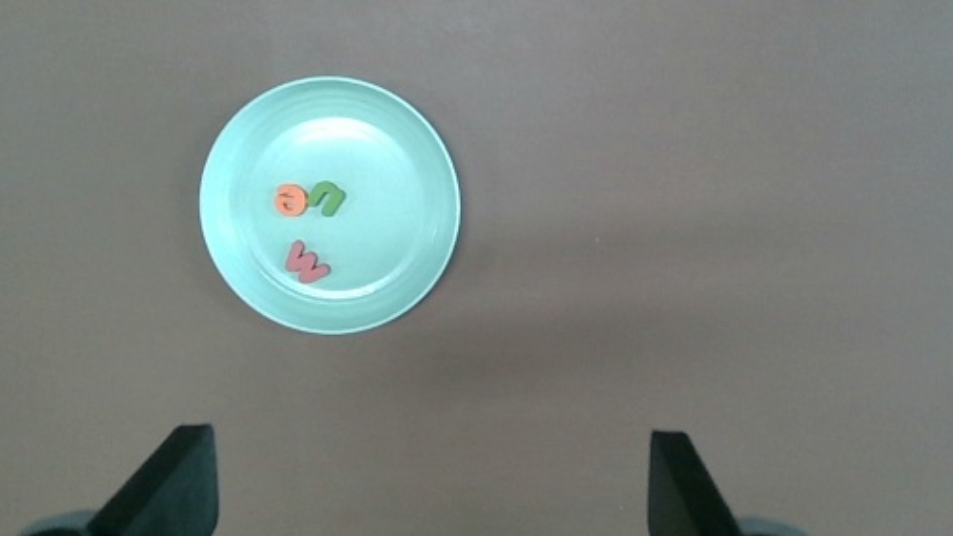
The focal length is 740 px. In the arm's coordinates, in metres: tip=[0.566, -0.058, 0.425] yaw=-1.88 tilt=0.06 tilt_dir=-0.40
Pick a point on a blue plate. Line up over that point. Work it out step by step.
Blue plate: pixel (328, 185)
Going straight down, the gripper lands at: (467, 222)
Offset right in the picture ≈ -0.109 m
Offset up in the picture ≈ 0.032 m
Picture right, in the arm's axes = (cos(yaw), sin(yaw)) = (cos(-1.88), sin(-1.88)) = (-0.304, -0.953)
Picture up, in the arm's axes = (-sin(yaw), cos(yaw)) = (0.953, -0.304)
Move = offset right · picture right + offset up · picture up = -0.109 · (-0.304, -0.953) + 0.032 · (0.953, -0.304) = (0.064, 0.094) m
Target = tip + move = (0.566, -0.058) + (0.064, 0.094) = (0.630, 0.036) m
Distance to move = √(0.064² + 0.094²) = 0.114 m
Lined up to begin with (within 0.02 m)? 0.114 ≥ 0.02, so no
